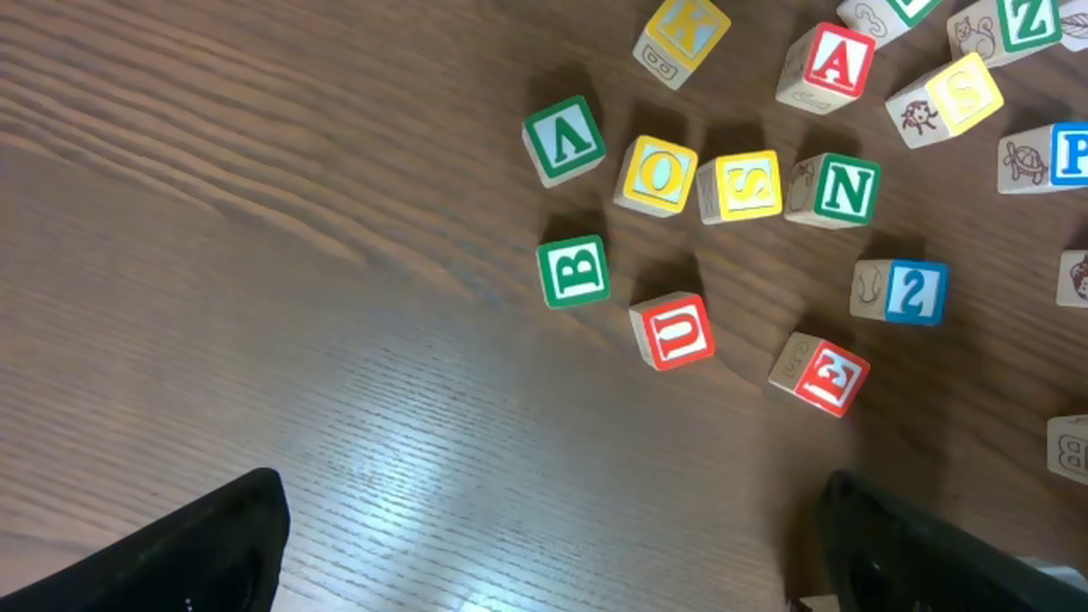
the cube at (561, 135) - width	3.2 cm
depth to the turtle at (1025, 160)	27.8 cm
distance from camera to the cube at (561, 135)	25.2 cm
